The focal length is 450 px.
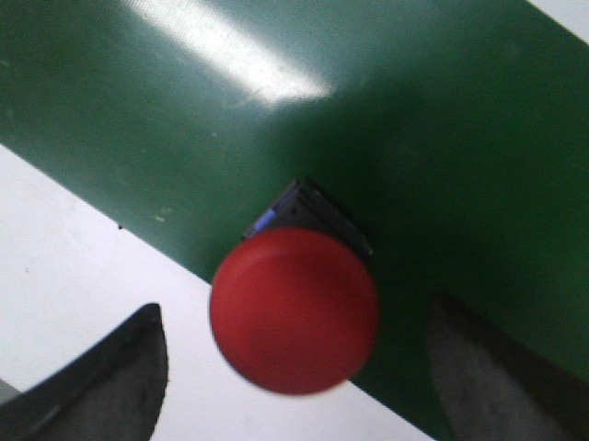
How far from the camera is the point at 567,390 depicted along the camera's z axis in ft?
0.23

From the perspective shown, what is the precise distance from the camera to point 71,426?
6.9 cm

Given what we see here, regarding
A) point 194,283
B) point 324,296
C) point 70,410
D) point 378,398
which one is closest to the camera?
point 70,410

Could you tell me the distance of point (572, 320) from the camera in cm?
16.5

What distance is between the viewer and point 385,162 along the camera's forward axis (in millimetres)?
160

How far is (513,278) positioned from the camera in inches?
6.46

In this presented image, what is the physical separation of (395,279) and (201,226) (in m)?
0.07

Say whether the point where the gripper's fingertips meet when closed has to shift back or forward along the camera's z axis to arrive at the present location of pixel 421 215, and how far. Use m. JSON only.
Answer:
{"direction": "forward", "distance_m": 0.046}

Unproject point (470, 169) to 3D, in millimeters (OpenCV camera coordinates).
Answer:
(62, -14, 158)

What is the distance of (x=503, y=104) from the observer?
152mm

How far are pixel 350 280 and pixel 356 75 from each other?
0.265ft

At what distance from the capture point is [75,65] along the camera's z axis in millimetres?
166

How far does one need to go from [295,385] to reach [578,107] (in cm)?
12.7

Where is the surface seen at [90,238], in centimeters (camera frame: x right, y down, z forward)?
(-11.2, 1.6, 25.4)

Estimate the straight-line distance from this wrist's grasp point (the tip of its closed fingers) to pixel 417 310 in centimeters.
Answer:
7.0

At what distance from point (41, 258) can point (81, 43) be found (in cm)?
14.5

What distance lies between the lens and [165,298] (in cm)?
25.7

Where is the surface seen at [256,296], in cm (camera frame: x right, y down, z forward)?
(-0.8, 1.9, 10.2)

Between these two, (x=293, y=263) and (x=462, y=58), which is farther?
(x=462, y=58)

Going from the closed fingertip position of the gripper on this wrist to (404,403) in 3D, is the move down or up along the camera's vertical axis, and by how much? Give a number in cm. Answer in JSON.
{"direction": "down", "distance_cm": 4.4}

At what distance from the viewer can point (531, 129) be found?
0.501 ft

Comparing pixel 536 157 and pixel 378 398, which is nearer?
pixel 536 157

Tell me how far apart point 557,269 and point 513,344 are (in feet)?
0.30

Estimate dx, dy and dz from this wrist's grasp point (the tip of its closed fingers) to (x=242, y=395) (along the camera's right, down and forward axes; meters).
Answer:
(-0.031, 0.076, 0.148)

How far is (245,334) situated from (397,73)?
102 millimetres

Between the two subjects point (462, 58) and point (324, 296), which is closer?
point (324, 296)

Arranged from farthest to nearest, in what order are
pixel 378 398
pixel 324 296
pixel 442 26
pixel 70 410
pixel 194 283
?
pixel 194 283 > pixel 378 398 > pixel 442 26 > pixel 324 296 > pixel 70 410
